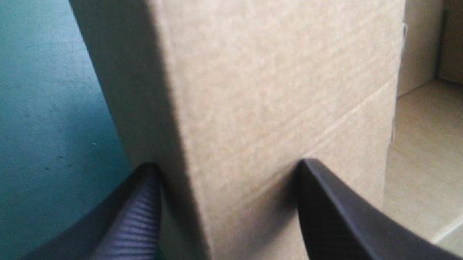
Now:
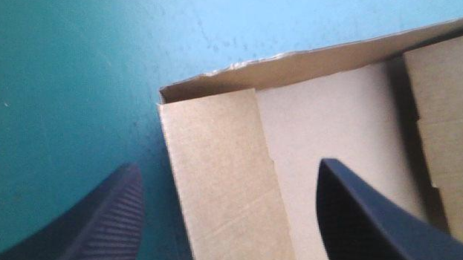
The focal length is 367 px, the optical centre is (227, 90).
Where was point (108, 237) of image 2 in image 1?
on the gripper
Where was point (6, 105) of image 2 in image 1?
[3, 1]
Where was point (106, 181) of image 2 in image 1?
on the gripper
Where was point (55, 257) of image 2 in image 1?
on the gripper
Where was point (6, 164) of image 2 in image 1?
out of view
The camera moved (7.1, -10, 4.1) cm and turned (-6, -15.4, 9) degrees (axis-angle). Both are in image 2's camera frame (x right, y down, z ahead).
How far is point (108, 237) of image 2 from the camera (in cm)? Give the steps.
In image 1: it moves with the camera, so can't triangulate
Depth by eye ≈ 8.8 cm
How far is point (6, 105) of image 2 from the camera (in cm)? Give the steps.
In image 1: (3, 1)
Lens distortion: small
Without the rotation = (3, 1) rotated by (6, 15.4, -9) degrees = (105, -2)
Parallax in y = -2 - 105 = -107 px
Pixels from centre = -2 - 90 = -92 px
Depth = (focal length × move down - pixels from centre × move ahead) / parallax = (367 × (-10) - (-92) × 4.1) / (-107) = (-3670 - (-377.2)) / (-107) = -3292.8 / (-107) = 30.8 cm
